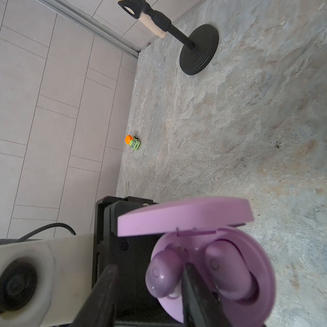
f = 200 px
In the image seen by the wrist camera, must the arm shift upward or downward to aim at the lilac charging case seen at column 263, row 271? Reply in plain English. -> Up, in its own frame.
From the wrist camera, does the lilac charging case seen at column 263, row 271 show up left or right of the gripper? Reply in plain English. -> Right, I think.
